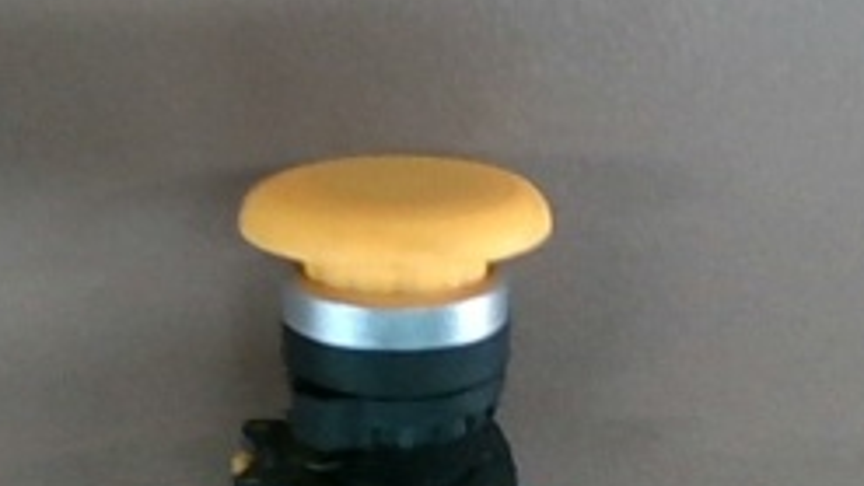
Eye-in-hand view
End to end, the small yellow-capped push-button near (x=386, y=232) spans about 39 mm.
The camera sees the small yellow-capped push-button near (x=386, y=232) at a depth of 164 mm.
